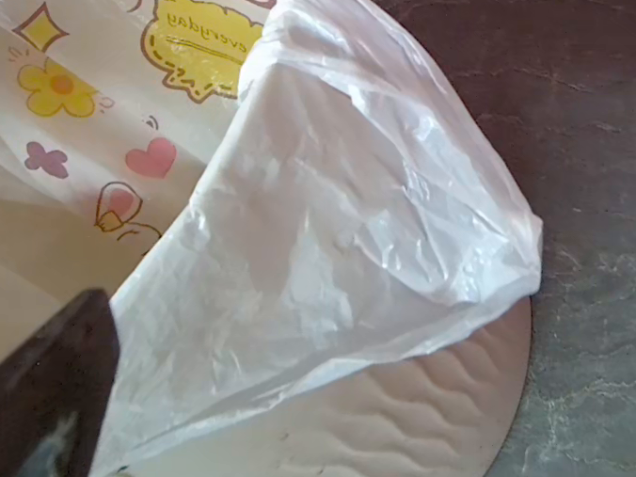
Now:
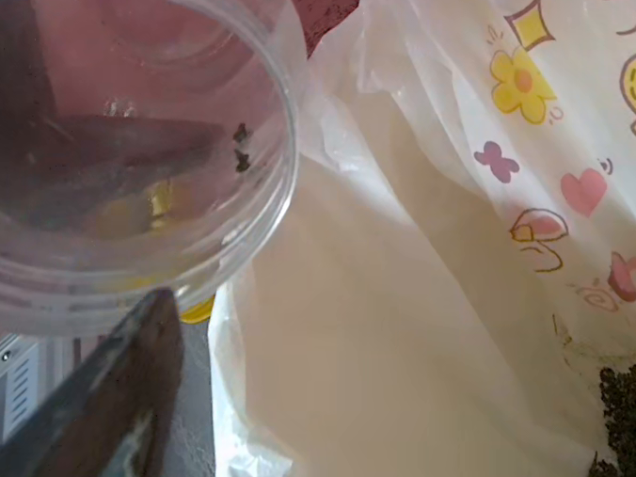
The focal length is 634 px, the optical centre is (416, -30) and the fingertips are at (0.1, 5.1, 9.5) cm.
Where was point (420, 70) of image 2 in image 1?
out of view
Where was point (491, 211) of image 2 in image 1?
[65, 212]
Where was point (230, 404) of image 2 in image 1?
out of view
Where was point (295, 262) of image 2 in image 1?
out of view
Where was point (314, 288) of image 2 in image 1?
out of view
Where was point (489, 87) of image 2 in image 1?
[23, 99]
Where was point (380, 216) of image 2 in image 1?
out of view
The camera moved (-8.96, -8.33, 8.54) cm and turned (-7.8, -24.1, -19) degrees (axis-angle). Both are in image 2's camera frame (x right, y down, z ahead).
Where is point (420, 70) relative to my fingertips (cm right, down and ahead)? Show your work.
In image 1: out of view, so can't triangulate
Depth ~ 29.2 cm
Right of the camera ~ 0.2 cm
Down from the camera ~ 4.3 cm
Offset = (right, down, depth) - fingertips = (0.2, 4.3, 29.2) - (0.1, 5.1, 9.5) = (0.1, -0.8, 19.7) cm
Would closing now pinch that exact spot? no
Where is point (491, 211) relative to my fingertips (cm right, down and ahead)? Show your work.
In image 1: (65, 212)
Lens distortion: small
Without the rotation = (65, 212) rotated by (7.8, 24.1, 19) degrees = (328, 27)
Shift in y = 27 - 211 = -184 px
Pixels from centre = 27 - (-30) = 57 px
Depth = (focal length * move down - pixels from centre * move ahead) / shift = (634 * (-8.33) - 57 * 8.54) / (-184) = (-5281.22 - 486.78) / (-184) = -5768 / (-184) = 31.3 cm
Right of the camera ~ 3.7 cm
Down from the camera ~ 11.1 cm
Offset = (right, down, depth) - fingertips = (3.7, 11.1, 31.3) - (0.1, 5.1, 9.5) = (3.6, 6.0, 21.8) cm
Would closing now pinch that exact spot? no
